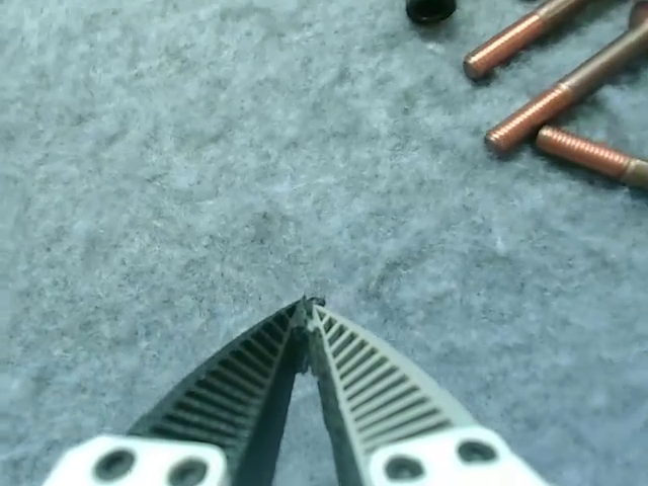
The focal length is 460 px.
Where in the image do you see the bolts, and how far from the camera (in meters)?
(557, 101), 0.153 meters

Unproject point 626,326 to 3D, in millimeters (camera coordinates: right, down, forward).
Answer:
(96, 27, 145)

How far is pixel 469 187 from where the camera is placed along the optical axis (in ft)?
0.52

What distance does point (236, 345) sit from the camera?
110mm

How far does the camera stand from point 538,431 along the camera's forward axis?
141 millimetres

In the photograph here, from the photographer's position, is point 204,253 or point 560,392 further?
point 204,253

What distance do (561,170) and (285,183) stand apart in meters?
0.10

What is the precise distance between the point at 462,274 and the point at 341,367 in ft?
0.23

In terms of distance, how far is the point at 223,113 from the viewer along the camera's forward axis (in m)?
0.17

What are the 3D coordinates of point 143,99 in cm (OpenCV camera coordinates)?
(-7.0, -5.5, 17.9)

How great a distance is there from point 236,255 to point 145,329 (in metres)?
0.04

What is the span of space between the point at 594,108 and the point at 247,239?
0.425 ft

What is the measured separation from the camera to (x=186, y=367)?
157 mm

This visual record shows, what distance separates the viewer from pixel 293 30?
17.8 centimetres

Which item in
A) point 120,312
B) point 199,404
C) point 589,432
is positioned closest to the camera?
point 199,404

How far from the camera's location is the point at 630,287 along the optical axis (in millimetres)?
147

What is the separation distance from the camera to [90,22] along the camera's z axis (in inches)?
7.43

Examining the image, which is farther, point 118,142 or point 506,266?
point 118,142
